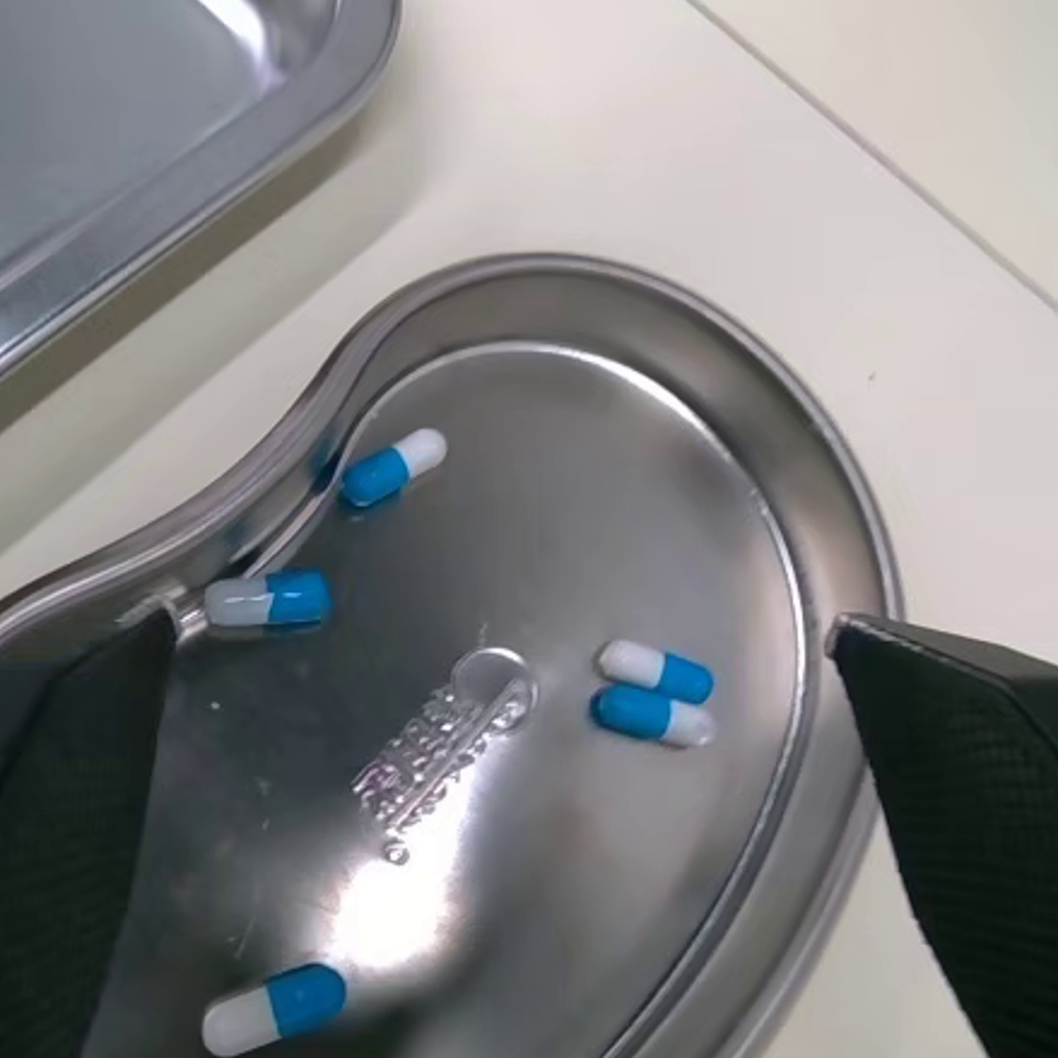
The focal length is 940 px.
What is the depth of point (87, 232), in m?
0.160
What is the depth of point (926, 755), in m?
0.084
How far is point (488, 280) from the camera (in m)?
0.168
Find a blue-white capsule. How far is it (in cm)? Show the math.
Position in the image: (300, 998)
Edge pixels: (203, 1032), (344, 985)
Size in pixels = sqrt((344 - 203)**2 + (1032 - 985)**2) = 149 px
Physical size ~ 2.2 cm
Depth = focal length * physical size / size in pixels = 940 * 2.2 / 149 = 13.9 cm
